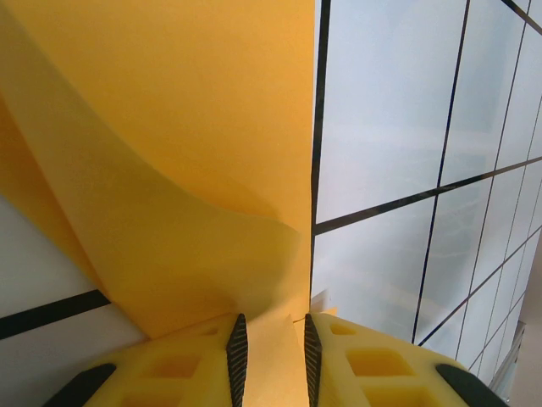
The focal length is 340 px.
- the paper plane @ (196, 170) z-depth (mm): 74
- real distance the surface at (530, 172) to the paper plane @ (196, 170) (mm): 373
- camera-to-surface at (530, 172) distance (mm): 326
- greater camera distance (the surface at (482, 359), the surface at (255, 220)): surface at (482, 359)
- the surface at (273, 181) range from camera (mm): 91
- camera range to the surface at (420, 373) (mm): 60
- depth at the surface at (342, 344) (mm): 71
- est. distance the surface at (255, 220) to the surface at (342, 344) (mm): 37
